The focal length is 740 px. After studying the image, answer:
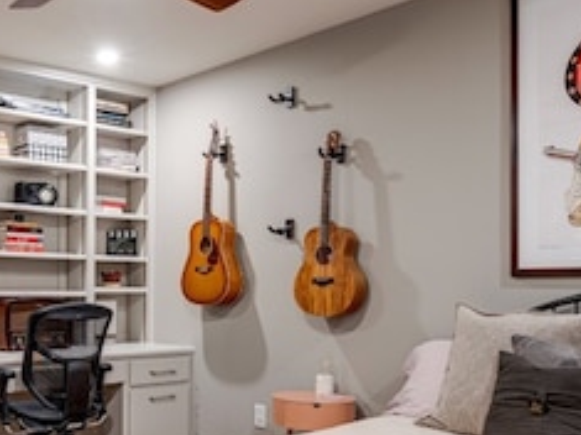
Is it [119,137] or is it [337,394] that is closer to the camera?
[337,394]

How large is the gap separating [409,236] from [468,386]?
3.33 ft

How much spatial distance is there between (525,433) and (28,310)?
9.08 ft

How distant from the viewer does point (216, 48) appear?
13.7 ft

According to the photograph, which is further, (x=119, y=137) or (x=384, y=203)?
(x=119, y=137)

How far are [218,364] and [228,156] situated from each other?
4.02ft

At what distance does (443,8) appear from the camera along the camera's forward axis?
11.8 ft

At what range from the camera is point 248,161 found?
4327 mm

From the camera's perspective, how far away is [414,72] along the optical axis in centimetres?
366

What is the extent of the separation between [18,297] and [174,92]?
1.67 metres

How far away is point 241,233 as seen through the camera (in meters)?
4.35

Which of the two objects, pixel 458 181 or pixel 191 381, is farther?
pixel 191 381

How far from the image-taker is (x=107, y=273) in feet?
15.6

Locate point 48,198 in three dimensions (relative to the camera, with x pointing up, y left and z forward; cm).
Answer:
(12, 145, 429)

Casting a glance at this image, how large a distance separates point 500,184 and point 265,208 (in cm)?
130

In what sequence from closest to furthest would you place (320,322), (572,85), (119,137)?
(572,85) < (320,322) < (119,137)

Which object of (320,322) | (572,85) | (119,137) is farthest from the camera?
(119,137)

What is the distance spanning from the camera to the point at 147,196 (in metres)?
4.82

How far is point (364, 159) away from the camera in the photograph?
12.5 feet

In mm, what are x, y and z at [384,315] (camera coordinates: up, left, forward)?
(-468, -410, 3652)

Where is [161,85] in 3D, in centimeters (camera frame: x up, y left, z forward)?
(86, 86, 487)

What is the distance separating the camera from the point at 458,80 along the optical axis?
3.52 metres

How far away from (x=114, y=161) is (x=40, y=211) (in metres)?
0.69
